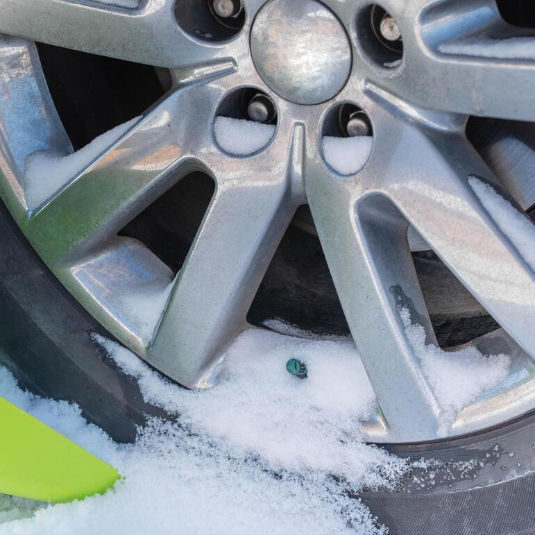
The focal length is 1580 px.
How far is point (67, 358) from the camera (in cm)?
107.7
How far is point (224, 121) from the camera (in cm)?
95.7
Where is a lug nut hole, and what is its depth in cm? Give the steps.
Pixel: (347, 139)
Edges: (344, 174), (349, 105)
Size in pixels = √((349 − 344)² + (174 − 105)²) = 69 px
Real size ≈ 4.1 cm
Distance = focal length × real size / size in pixels = 1580 × 4.1 / 69 = 93.9 cm
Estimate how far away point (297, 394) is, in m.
1.012
